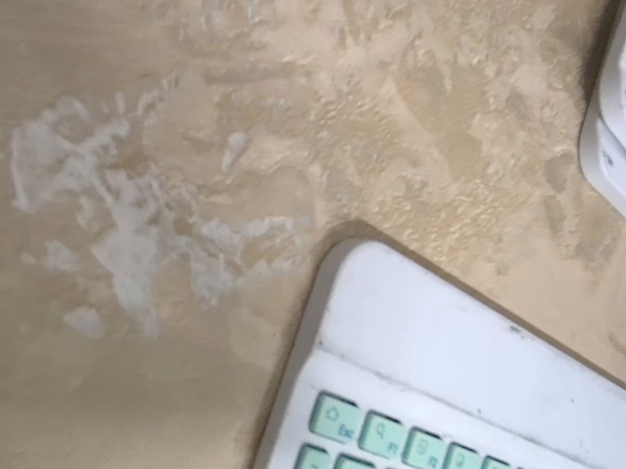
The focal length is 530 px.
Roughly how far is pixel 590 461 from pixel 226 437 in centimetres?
13.8

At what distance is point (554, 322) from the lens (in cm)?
17.5

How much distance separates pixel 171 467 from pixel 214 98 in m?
0.069

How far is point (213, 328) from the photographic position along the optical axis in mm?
105

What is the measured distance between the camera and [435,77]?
5.82 inches

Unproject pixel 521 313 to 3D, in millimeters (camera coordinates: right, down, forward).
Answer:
(57, 22, 166)

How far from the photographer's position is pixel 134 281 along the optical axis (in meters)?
0.095

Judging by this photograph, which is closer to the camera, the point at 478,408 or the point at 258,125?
the point at 258,125

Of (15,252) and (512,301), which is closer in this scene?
(15,252)

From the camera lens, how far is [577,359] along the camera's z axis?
18.5 cm

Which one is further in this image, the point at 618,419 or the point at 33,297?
the point at 618,419

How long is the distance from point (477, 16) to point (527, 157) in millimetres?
39

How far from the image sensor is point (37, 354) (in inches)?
3.31

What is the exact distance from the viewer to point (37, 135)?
0.085 meters

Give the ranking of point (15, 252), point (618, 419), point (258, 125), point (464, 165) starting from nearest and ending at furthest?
1. point (15, 252)
2. point (258, 125)
3. point (464, 165)
4. point (618, 419)

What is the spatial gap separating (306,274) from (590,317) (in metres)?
0.109

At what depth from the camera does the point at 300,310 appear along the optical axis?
0.118 metres

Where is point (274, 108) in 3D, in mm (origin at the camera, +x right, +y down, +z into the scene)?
(-10, -25, 117)

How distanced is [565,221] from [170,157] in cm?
12.6

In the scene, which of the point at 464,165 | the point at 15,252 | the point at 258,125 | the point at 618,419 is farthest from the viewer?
the point at 618,419

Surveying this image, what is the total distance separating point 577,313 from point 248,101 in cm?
12.6

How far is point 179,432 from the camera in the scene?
0.329 ft

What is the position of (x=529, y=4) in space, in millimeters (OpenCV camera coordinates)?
(57, -58, 167)
